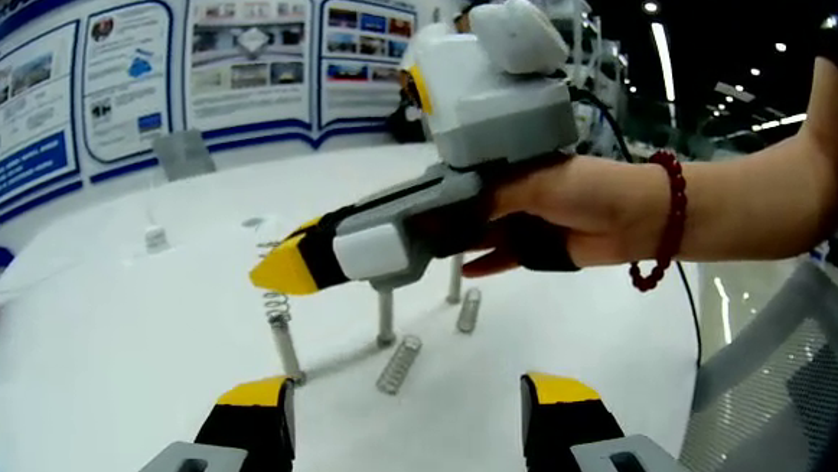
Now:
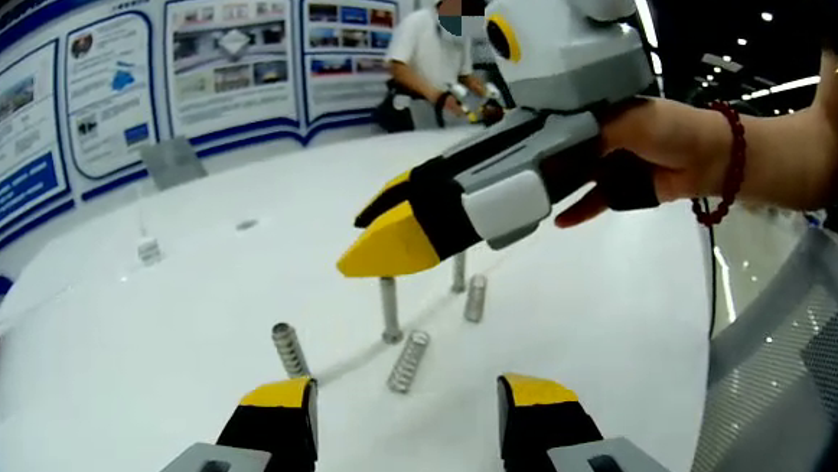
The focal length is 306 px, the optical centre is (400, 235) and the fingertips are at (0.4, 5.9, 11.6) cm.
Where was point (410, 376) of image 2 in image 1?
[400, 378]
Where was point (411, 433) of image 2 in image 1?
[401, 433]
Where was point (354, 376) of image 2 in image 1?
[344, 374]
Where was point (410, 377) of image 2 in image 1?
[400, 379]
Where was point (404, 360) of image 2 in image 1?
[395, 363]
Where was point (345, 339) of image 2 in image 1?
[341, 338]
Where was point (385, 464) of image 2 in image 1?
[371, 459]
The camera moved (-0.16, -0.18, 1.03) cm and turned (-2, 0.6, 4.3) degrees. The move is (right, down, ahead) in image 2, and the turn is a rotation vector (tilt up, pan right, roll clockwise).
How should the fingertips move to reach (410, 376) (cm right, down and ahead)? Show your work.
Same point in image 1: (400, 378)
Lens distortion: too large to triangulate
Estimated depth ~ 19.4 cm
Right of the camera ~ 0.7 cm
Down from the camera ~ 9.7 cm
From the fingertips = (right, down, depth) - fingertips = (0.7, 9.7, 19.4) - (0.4, 5.9, 11.6) = (0.3, 3.8, 7.8) cm
Between the fingers? no
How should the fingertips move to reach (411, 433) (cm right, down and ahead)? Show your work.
Same point in image 1: (401, 433)
Lens distortion: significant, but it mostly cancels in the depth
With the camera's turn undone = (401, 433) rotated by (2, -0.6, -4.3) degrees = (412, 418)
Shift in y = 418 - 433 = -15 px
Pixels from centre = 418 - 235 = 183 px
Depth = (focal length * move down - pixels from centre * move ahead) / shift = (306 * (-0.18) - 183 * 1.03) / (-15) = (-55.08 - 188.49) / (-15) = -243.57 / (-15) = 16.2 cm
Right of the camera ~ 0.7 cm
Down from the camera ~ 12.4 cm
From the fingertips = (right, down, depth) - fingertips = (0.7, 12.4, 16.2) - (0.4, 5.9, 11.6) = (0.3, 6.5, 4.6) cm
Between the fingers? no
